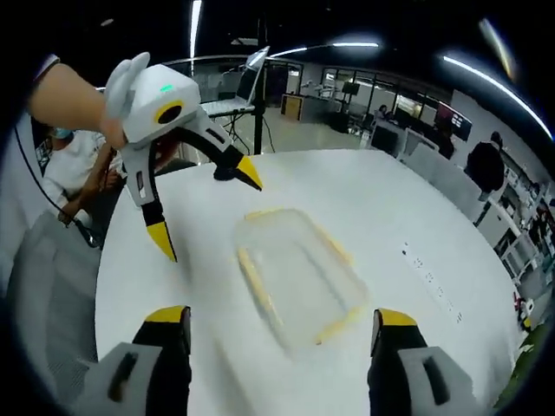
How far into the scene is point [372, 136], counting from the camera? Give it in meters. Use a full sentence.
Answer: Point [372, 136] has a depth from the camera of 3.38 m.
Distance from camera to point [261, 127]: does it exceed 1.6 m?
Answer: No
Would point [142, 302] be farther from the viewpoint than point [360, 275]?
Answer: No
